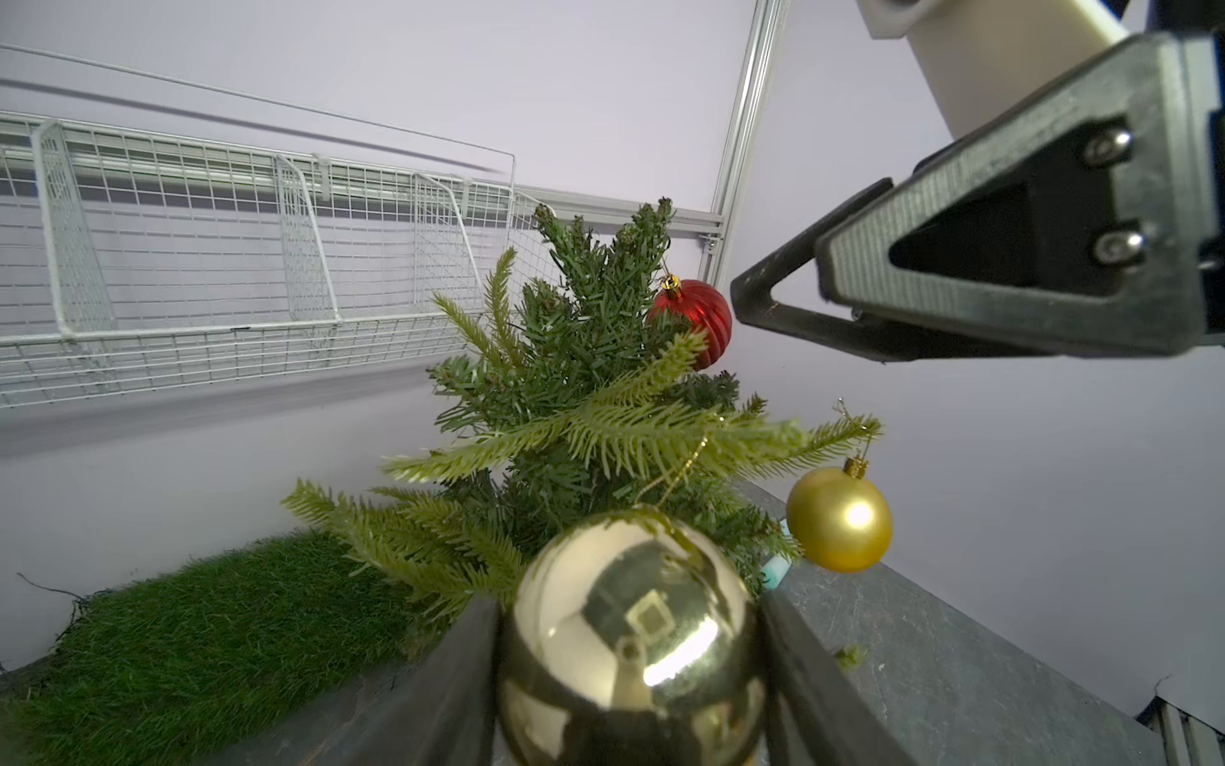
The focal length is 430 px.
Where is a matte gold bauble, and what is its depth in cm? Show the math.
Pixel: (839, 519)
Opposite edges: (797, 540), (884, 497)
Apparent size = √((884 − 797)² + (540 − 497)²) = 97 px
Real size ≈ 5.6 cm
Distance from the camera = focal length × real size / apparent size = 430 × 5.6 / 97 = 24.8 cm
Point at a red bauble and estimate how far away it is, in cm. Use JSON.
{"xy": [686, 296], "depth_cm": 26.8}
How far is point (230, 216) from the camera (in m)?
0.36
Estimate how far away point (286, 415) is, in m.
0.44
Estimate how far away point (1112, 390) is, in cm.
48.5
